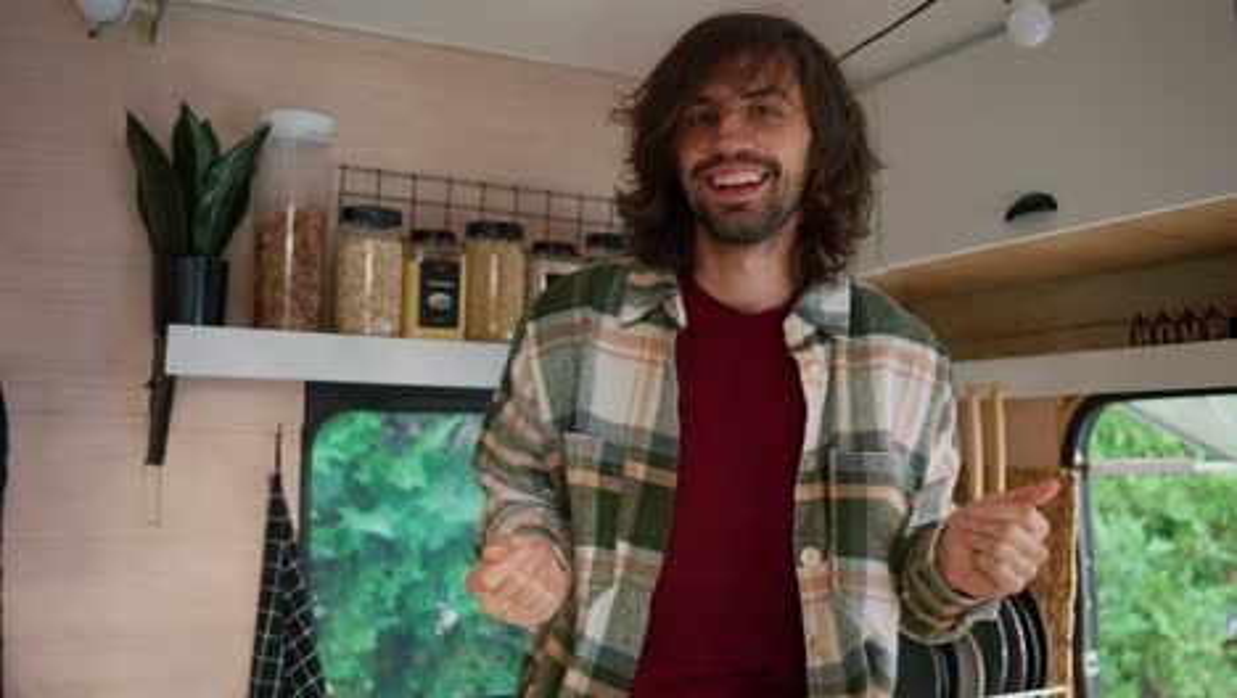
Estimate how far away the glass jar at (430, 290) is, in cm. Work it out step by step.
Edge pixels: (436, 229), (433, 338)
True size ≈ 16.8 cm
Size in pixels = √((436 − 433)² + (338 − 229)²) = 109 px
Focal length ≈ 980 px
Distance = focal length × true size ÷ size in pixels = 980 × 16.8 ÷ 109 = 151.0 cm
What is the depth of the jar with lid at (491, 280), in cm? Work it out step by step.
Edge pixels: (495, 219), (495, 341)
True size ≈ 19.2 cm
Size in pixels = 341 − 219 = 122 px
Distance = focal length × true size ÷ size in pixels = 980 × 19.2 ÷ 122 = 154.2 cm
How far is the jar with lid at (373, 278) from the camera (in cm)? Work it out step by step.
Edge pixels: (370, 205), (366, 334)
True size ≈ 19.3 cm
Size in pixels = √((370 − 366)² + (334 − 205)²) = 129 px
Distance = focal length × true size ÷ size in pixels = 980 × 19.3 ÷ 129 = 146.6 cm
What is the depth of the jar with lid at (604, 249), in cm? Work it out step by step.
Edge pixels: (583, 248), (625, 248)
True size ≈ 7.2 cm
Size in pixels = 625 − 583 = 42 px
Distance = focal length × true size ÷ size in pixels = 980 × 7.2 ÷ 42 = 168.0 cm
